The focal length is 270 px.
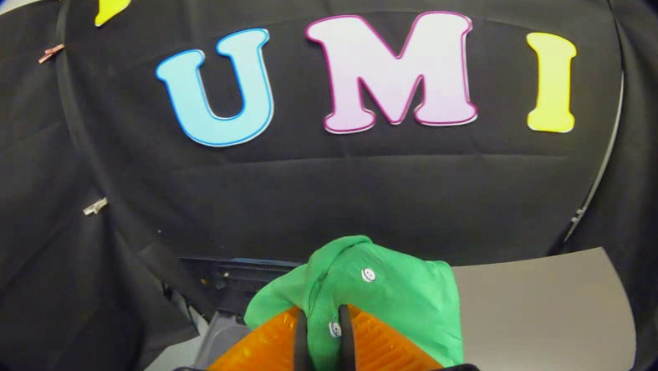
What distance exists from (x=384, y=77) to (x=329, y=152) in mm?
246

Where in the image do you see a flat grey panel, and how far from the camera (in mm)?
(538, 326), 244 mm

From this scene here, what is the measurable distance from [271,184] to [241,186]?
0.305ft

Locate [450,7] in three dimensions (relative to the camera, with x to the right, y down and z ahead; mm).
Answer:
(266, -454, 434)

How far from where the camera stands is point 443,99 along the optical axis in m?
0.561

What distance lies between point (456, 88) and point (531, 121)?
236 mm

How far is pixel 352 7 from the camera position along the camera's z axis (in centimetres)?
47.2

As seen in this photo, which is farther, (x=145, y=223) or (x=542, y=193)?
(x=145, y=223)

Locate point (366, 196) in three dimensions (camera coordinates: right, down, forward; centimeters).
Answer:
(10.1, 3.3, 72.8)

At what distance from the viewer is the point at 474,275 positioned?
352 mm

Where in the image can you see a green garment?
(386, 292)

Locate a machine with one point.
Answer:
(229, 275)

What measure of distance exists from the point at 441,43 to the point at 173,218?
3.337ft

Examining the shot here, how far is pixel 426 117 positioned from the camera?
592mm

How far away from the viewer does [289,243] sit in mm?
856

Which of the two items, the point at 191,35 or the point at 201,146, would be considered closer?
the point at 191,35

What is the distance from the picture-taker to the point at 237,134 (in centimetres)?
66.8

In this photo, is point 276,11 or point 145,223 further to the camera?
point 145,223

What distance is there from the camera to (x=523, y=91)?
0.508 meters

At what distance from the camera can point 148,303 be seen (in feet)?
3.228
